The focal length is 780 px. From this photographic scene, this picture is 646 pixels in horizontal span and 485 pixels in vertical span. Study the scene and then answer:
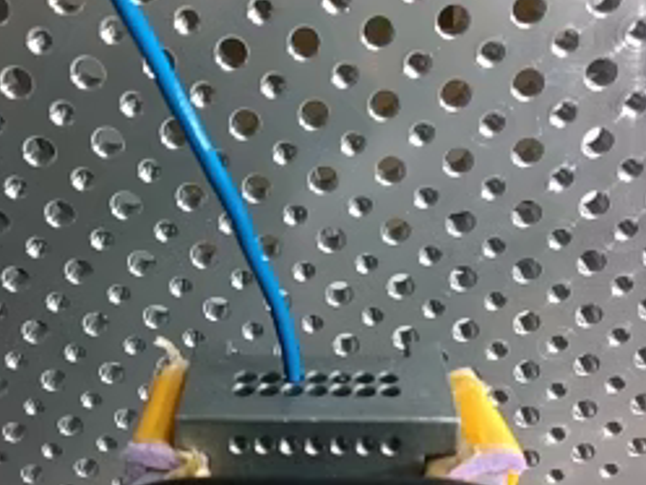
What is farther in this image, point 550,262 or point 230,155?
point 550,262

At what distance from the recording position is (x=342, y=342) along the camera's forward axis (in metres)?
0.266

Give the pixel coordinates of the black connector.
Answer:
[313,415]

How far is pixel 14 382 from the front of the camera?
0.868 ft

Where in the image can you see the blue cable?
(209, 165)

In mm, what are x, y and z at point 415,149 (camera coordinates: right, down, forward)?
(27, -27, 231)

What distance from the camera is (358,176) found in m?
0.234

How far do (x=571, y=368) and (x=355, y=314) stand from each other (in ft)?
0.257

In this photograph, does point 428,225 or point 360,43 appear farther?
point 428,225

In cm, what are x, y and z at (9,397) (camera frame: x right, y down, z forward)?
(-10.8, 5.4, 26.8)

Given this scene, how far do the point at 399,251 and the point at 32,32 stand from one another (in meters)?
0.123

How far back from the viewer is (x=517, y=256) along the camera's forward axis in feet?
0.815

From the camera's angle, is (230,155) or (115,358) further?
(115,358)

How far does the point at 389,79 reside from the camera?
221 mm

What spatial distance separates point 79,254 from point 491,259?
129mm

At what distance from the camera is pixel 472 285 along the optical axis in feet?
0.830

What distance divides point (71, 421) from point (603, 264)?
0.190 metres

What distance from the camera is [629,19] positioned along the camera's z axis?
0.216 meters

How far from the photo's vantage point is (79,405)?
27.0 cm
